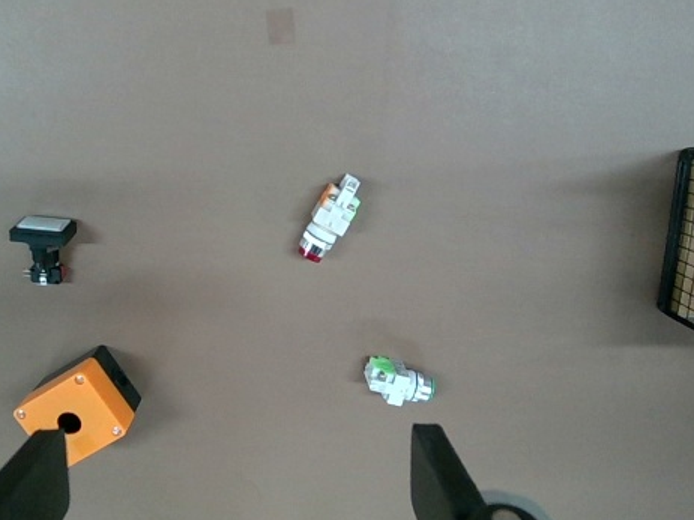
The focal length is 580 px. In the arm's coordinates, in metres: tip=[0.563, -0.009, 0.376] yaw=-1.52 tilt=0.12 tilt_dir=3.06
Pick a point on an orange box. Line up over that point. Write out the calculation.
Orange box: pixel (89, 400)
Going straight down, the gripper lands at: (274, 202)
Offset right in the picture ≈ -0.165 m
Offset up in the picture ≈ -0.161 m
Picture right, in the arm's axes = (cos(yaw), sin(yaw)) = (cos(-1.52), sin(-1.52)) = (0.051, -0.999)
Picture up, in the arm's axes = (-sin(yaw), cos(yaw)) = (0.999, 0.051)
Move = offset right * picture right + offset up * picture up = -0.165 * (0.051, -0.999) + (-0.161) * (0.999, 0.051) = (-0.169, 0.157) m
Target = tip + move = (0.563, -0.009) + (-0.169, 0.157) = (0.394, 0.148) m
Length of the move = sqrt((-0.169)^2 + 0.157^2) = 0.231 m
Lined up to begin with (within 0.02 m)? 0.231 >= 0.02, so no
